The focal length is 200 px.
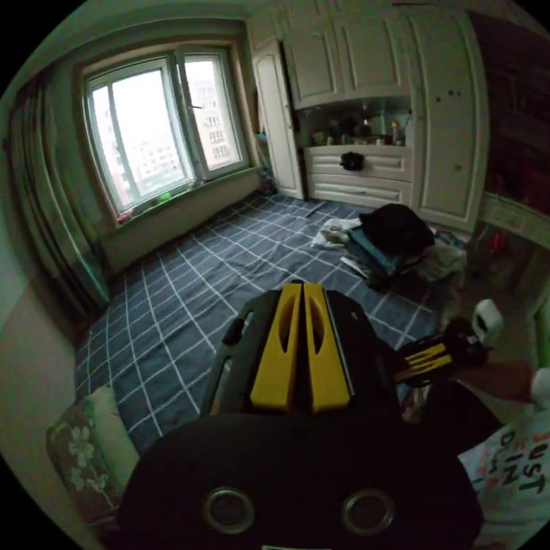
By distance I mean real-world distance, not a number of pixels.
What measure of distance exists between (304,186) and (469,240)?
59.05 inches

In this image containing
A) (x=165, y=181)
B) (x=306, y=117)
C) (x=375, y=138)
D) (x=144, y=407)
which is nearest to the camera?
(x=144, y=407)

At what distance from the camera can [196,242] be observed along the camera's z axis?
5.655 feet

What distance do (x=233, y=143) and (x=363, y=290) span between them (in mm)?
2195

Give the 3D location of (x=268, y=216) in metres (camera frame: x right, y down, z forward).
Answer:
(-0.070, -0.552, 1.842)

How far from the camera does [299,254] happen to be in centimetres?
124.2

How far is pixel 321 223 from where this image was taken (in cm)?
151.8

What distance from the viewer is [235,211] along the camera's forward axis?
2.098 meters

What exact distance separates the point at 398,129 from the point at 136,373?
216.0 centimetres

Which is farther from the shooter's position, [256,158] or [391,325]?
[256,158]

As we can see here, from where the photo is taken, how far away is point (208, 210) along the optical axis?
199.4cm

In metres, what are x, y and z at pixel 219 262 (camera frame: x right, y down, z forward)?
(-0.381, -0.086, 1.354)

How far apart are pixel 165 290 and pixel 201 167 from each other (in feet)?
4.518

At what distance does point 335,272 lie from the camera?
3.419 ft

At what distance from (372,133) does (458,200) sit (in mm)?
867

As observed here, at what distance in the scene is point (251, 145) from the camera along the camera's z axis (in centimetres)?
205.4

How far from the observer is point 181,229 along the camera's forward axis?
73.62 inches

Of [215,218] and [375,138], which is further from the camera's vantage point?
[215,218]

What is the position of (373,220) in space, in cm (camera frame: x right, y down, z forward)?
(46.4, -26.7, 85.5)

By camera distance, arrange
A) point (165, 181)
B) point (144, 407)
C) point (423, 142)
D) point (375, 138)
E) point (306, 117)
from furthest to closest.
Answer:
point (165, 181) → point (306, 117) → point (375, 138) → point (423, 142) → point (144, 407)

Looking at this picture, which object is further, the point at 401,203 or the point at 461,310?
the point at 401,203

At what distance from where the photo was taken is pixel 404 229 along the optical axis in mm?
759

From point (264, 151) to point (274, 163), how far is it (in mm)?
208
